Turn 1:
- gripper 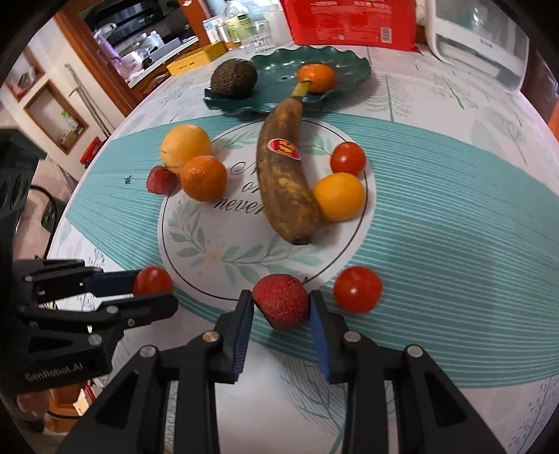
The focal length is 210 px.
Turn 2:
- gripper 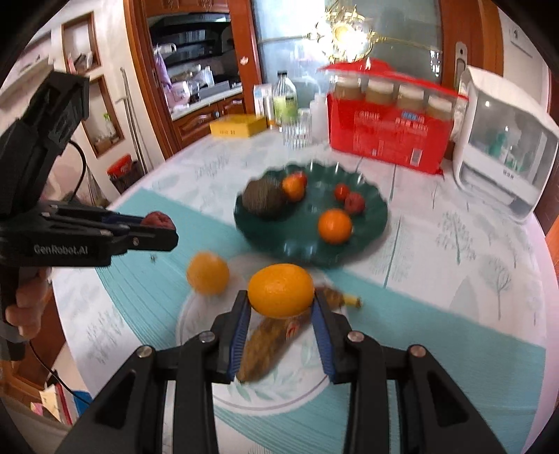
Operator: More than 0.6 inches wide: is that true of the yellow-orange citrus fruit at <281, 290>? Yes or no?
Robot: Yes.
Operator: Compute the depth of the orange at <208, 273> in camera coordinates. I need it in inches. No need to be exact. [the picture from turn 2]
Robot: 9 inches.
